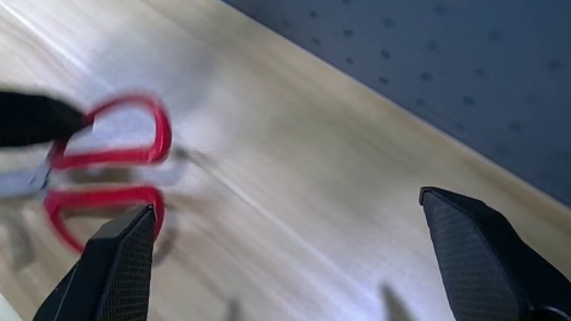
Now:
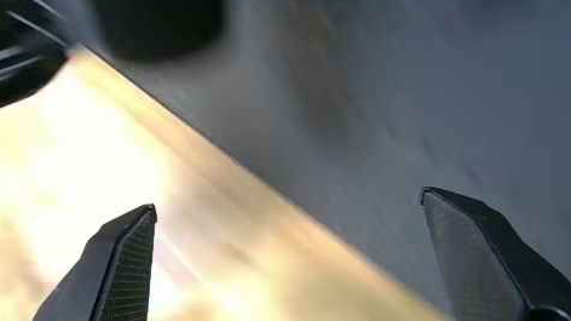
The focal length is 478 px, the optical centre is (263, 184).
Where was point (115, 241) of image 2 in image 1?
on the gripper
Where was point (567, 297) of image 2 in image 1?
on the gripper
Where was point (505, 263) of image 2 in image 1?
on the gripper
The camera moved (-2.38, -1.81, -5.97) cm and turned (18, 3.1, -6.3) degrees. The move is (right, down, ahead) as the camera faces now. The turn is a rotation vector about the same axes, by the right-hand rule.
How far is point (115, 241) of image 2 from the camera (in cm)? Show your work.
In image 1: it moves with the camera, so can't triangulate
Estimated depth ≈ 10.2 cm
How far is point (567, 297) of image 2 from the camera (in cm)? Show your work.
In image 1: it moves with the camera, so can't triangulate
Estimated depth ≈ 8.0 cm
